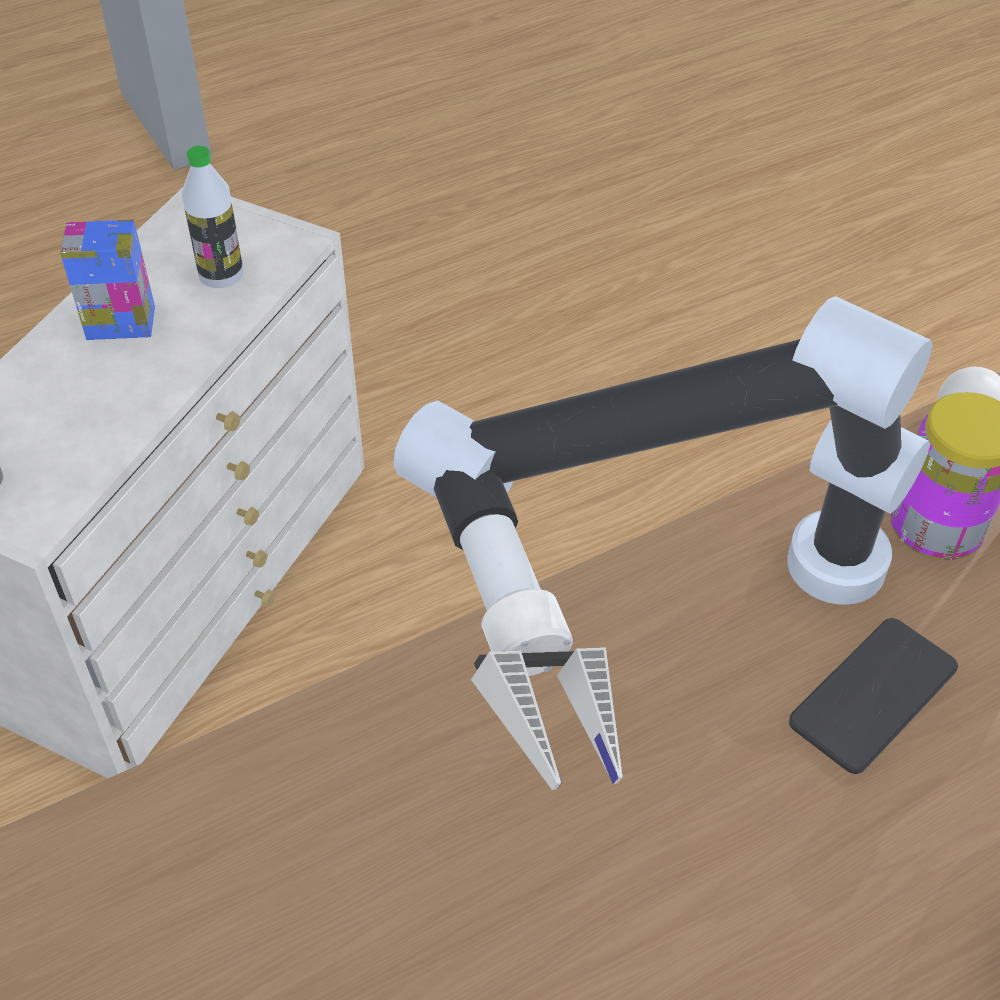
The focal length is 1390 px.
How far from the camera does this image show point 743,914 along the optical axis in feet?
3.393

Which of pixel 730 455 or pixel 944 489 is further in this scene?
pixel 730 455

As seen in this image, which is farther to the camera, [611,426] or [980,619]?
[980,619]

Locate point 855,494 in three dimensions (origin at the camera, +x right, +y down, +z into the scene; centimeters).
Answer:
(28.9, -0.4, 112.7)

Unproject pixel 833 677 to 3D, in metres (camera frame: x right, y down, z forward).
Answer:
(0.279, 0.149, 1.161)

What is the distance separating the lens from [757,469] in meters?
2.445

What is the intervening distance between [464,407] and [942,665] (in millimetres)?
1472

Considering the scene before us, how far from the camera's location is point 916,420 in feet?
4.486

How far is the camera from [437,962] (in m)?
1.009

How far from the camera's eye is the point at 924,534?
123.1cm

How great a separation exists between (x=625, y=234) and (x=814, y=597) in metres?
1.760

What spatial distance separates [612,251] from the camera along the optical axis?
9.290 feet

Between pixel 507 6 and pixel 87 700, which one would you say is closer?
pixel 87 700

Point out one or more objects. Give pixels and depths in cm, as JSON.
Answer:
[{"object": "jar", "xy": [954, 479], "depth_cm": 116.9}]

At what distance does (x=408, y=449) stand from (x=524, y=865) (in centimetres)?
33.0

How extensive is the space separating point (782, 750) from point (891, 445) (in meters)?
0.264

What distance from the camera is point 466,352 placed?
8.646ft

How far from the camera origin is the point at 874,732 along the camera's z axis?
1127 millimetres
